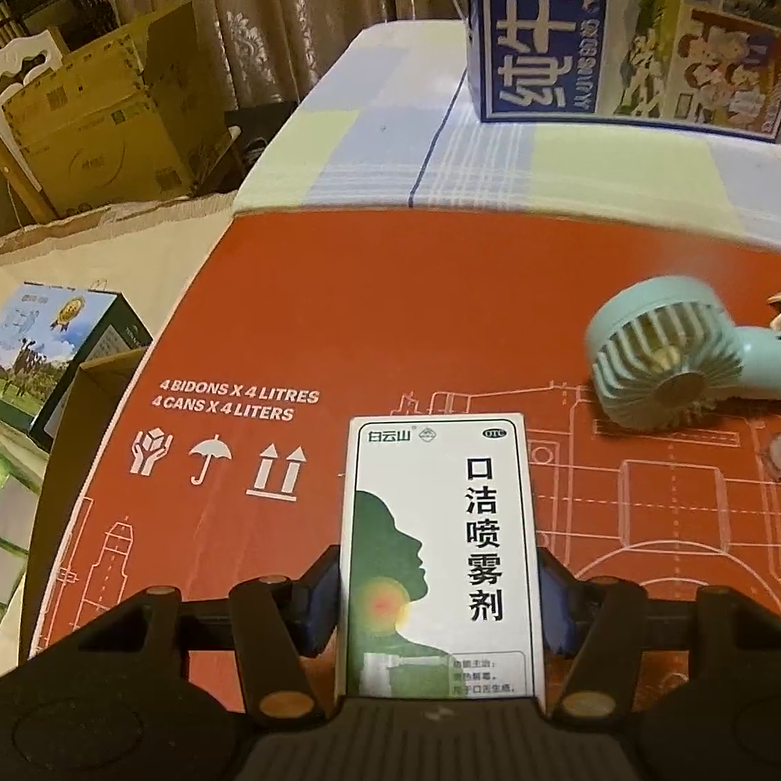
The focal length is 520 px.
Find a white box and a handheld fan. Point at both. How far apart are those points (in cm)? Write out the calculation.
White box: pixel (439, 555), depth ≈ 13.1 cm
Handheld fan: pixel (666, 349), depth ≈ 17.1 cm
Gap across the image ≈ 10.2 cm
Depth gap = 17.1 - 13.1 = 4.0 cm
Straight-line distance = √(gap across the image² + depth gap²) = √(10.2² + 4.0²) = 11.0 cm
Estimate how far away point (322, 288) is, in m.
0.271
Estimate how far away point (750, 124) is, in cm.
33.0
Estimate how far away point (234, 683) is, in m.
0.166
